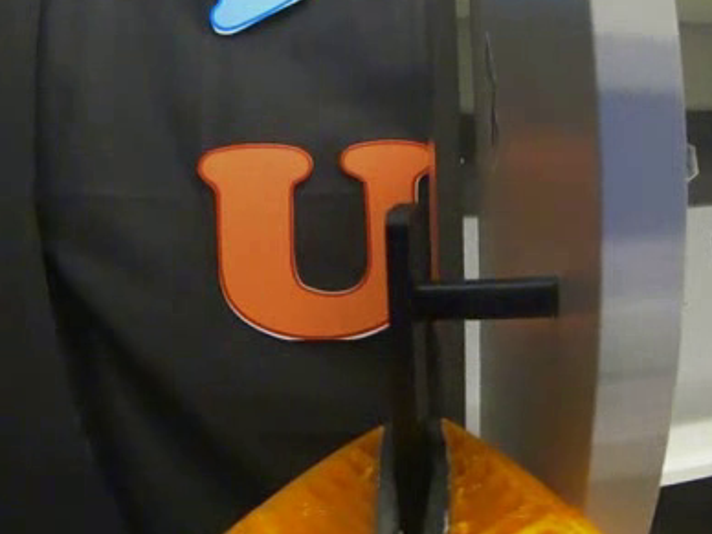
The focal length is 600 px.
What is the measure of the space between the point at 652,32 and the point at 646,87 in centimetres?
1.3

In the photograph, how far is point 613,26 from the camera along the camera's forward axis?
9.5 centimetres

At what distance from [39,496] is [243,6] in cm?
86.0

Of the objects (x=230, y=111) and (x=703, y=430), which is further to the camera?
(x=230, y=111)

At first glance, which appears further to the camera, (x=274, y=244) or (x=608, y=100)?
(x=274, y=244)

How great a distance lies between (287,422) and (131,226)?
39.2 centimetres

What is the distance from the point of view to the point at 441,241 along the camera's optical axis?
0.322 metres

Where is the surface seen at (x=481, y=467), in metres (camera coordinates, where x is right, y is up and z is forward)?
(0.027, -0.053, 0.126)

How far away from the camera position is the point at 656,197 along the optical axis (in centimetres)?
10.0

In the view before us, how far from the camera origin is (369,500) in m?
0.114

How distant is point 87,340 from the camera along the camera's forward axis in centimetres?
82.6

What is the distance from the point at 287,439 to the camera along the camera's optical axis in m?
0.857

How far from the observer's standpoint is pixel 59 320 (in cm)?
78.8

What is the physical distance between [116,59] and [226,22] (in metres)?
0.175

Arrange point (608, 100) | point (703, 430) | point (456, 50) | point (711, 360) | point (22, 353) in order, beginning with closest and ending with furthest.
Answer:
point (608, 100), point (456, 50), point (703, 430), point (711, 360), point (22, 353)

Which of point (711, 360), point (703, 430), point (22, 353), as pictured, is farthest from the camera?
point (22, 353)

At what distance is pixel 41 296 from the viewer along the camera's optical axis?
2.439 feet

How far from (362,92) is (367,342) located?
0.393m

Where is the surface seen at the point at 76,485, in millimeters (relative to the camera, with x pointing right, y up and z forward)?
(-431, -392, 775)

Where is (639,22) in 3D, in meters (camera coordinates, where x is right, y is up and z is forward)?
(0.054, 0.052, 0.094)

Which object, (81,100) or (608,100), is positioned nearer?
(608,100)

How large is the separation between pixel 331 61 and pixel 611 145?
0.734 metres

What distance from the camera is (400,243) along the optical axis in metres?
0.125
